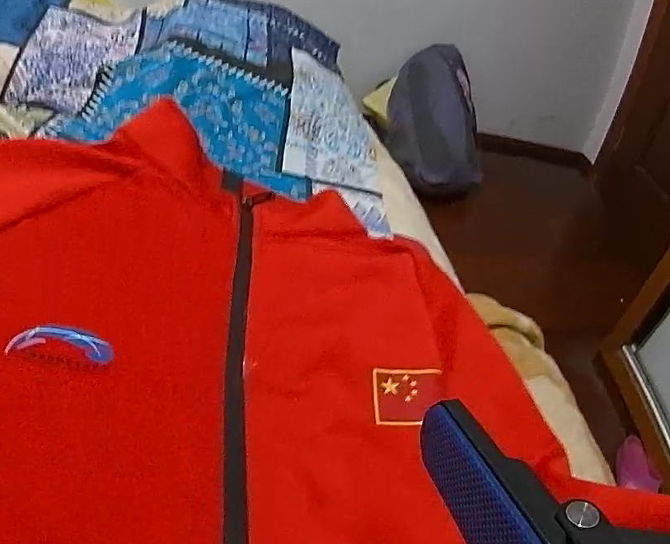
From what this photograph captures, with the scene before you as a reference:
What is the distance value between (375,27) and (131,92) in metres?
1.138

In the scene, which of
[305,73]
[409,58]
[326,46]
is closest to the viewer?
[305,73]

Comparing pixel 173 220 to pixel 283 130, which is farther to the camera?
pixel 283 130

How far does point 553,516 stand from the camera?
78 millimetres

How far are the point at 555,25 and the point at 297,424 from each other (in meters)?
1.786

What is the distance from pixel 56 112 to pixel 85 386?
1.091 ft

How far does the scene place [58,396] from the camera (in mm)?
211

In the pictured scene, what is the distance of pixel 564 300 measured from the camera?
128.8 cm

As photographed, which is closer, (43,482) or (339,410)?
(43,482)

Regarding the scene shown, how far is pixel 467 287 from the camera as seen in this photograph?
4.010 feet

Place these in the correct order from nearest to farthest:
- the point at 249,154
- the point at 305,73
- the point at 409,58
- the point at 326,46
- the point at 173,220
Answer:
the point at 173,220, the point at 249,154, the point at 305,73, the point at 326,46, the point at 409,58

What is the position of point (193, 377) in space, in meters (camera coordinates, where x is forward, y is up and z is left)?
(0.255, -0.056, 0.073)

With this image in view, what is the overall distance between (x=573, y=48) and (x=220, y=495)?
1.922 metres

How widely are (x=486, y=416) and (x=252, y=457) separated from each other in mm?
152

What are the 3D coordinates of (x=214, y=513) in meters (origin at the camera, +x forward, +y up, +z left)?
(0.196, -0.104, 0.047)

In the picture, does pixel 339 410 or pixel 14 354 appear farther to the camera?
pixel 339 410

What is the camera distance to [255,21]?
0.683 metres

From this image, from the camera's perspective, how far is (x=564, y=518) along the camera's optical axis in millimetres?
77

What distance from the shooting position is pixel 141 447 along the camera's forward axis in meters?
0.209

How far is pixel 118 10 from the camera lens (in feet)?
2.186

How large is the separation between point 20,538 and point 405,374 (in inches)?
8.92

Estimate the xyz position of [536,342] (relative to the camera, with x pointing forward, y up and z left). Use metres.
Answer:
(0.433, -0.062, -0.186)

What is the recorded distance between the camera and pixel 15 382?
0.204 m
